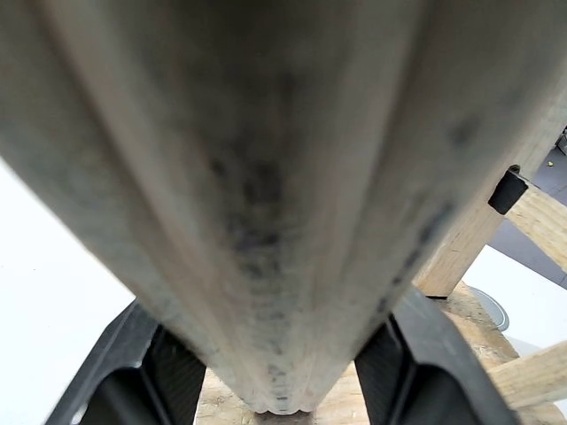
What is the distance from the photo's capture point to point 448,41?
31 mm

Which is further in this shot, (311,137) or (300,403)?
(300,403)

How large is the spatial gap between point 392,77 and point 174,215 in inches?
1.48

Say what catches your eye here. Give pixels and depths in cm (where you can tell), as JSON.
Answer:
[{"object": "small round disc", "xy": [485, 307]}, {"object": "slanted leg", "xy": [267, 177], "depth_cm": 3.9}]

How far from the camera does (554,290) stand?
0.996ft

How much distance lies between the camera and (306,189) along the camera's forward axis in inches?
1.60

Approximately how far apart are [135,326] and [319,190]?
0.053 meters

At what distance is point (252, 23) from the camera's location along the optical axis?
0.096ft

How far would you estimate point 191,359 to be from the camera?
0.069 m

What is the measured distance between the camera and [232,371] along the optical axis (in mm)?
74

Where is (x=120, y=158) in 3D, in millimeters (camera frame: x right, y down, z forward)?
(-23, -10, 39)

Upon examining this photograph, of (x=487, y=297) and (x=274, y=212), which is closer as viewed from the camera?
(x=274, y=212)

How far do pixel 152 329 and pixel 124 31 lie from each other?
0.056m

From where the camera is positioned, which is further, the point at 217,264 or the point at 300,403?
the point at 300,403

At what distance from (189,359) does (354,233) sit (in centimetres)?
5.3

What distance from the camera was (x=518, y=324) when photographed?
0.260m

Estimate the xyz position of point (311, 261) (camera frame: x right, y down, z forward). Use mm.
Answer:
(6, 6, 50)

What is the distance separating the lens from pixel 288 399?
9.1 centimetres
